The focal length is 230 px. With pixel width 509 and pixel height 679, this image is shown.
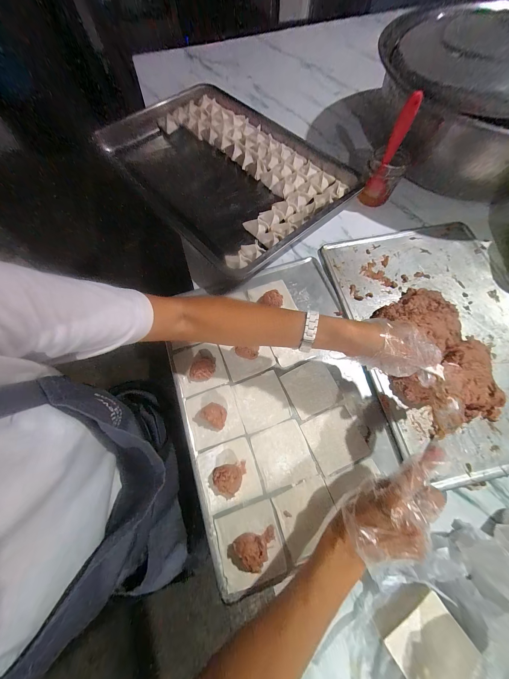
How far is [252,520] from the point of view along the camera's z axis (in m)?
0.309

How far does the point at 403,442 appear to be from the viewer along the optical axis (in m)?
0.339

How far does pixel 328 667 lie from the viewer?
26.2cm

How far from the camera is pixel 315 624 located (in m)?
0.223

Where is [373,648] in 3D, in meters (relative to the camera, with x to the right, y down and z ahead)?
(0.137, 0.358, 0.266)

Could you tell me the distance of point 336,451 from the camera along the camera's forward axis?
34.2cm

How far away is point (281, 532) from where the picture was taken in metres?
0.305

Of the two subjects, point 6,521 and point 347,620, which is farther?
point 347,620

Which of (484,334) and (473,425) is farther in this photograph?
(484,334)

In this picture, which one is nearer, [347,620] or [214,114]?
[347,620]

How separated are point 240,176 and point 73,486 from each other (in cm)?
66.0

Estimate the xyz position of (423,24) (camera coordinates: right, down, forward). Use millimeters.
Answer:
(350, -654, 466)

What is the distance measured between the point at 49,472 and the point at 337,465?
0.335 metres

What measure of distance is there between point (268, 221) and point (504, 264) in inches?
19.18

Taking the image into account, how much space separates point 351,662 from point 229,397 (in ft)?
1.084

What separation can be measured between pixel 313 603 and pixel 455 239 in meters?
0.644

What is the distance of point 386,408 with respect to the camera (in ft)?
1.182

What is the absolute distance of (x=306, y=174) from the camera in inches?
20.22

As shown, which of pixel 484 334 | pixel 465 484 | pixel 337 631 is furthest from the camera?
pixel 484 334

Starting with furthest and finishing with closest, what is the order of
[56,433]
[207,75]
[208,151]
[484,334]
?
[207,75] > [208,151] > [484,334] > [56,433]

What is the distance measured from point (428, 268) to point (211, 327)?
0.453 meters

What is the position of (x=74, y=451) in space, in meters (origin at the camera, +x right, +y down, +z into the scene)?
(-0.166, 0.103, 0.208)

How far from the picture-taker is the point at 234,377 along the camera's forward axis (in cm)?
38.3
